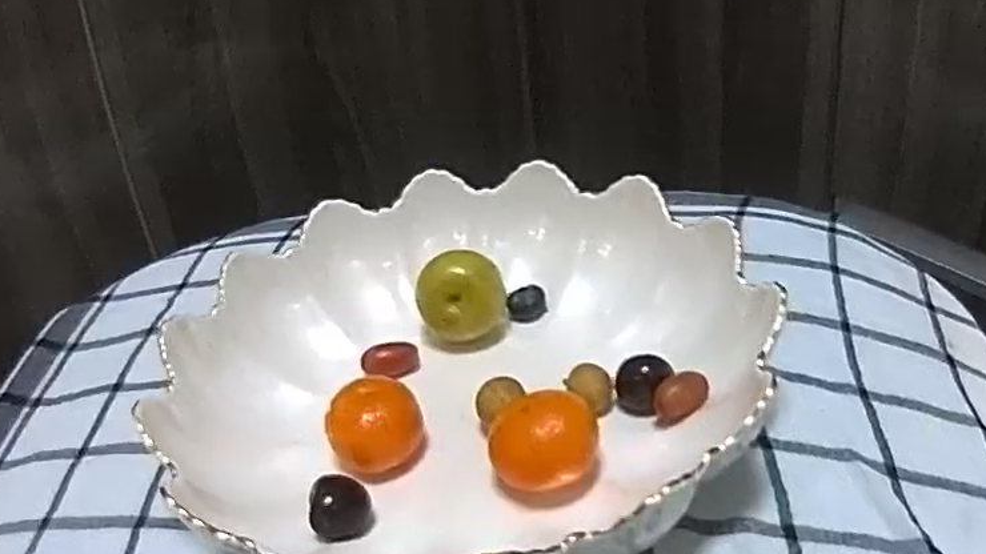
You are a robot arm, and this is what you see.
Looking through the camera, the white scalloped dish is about 43.0 centimeters away.
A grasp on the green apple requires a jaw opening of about 4.7 centimeters.
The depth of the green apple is 41.1 centimeters.
